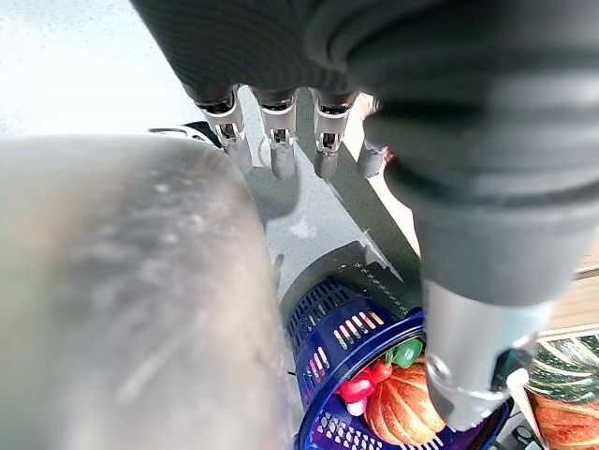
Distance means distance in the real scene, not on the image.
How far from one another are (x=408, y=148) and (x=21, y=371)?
15.7 cm

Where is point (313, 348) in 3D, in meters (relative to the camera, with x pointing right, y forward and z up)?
(0.015, 0.563, -0.202)

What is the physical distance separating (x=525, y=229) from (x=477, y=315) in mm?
53

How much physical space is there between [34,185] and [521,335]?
250 millimetres

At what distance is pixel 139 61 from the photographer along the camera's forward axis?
583 millimetres

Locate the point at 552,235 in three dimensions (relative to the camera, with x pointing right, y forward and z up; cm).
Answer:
(7.7, 9.2, 0.2)

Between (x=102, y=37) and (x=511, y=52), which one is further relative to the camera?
(x=102, y=37)

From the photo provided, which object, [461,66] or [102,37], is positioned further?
[102,37]

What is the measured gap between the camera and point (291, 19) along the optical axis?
0.329 feet

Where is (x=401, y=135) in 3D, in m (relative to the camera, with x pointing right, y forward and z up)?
(0.033, 0.100, 0.036)

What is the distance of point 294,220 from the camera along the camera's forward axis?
0.755 meters

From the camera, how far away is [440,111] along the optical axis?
0.283 feet

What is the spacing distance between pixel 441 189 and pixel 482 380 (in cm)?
12.4

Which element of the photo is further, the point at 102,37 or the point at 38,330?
the point at 102,37

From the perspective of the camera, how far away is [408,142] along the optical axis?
0.324ft

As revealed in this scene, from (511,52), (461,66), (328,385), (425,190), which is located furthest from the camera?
(328,385)

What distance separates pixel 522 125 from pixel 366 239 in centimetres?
76.3

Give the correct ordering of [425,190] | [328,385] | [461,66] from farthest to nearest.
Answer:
[328,385], [425,190], [461,66]

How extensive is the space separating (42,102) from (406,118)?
74.3 cm

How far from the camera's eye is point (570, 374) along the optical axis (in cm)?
38.6

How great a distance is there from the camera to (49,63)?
21.48 inches

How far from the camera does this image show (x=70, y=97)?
1.874 feet

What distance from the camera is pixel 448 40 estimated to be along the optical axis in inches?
2.85
